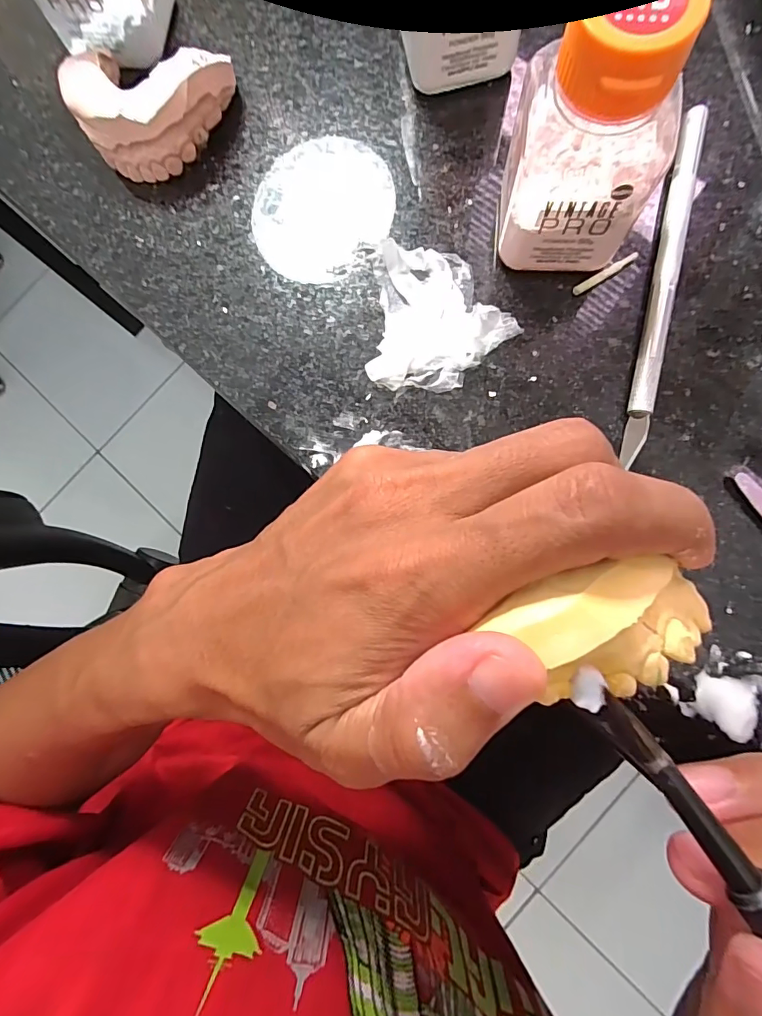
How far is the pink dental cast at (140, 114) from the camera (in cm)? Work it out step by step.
Opposite edges: (57, 84), (236, 84)
Physical size ≈ 6.9 cm
Size in pixels = 236 − 57 = 179 px
Focal length ≈ 470 px
Depth = focal length × physical size ÷ size in pixels = 470 × 6.9 ÷ 179 = 18.1 cm
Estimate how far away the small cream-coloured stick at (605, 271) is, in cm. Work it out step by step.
Opposite edges: (572, 294), (638, 254)
Physical size ≈ 2.8 cm
Size in pixels = √((638 − 572)² + (294 − 254)²) = 77 px
Depth = focal length × physical size ÷ size in pixels = 470 × 2.8 ÷ 77 = 17.1 cm
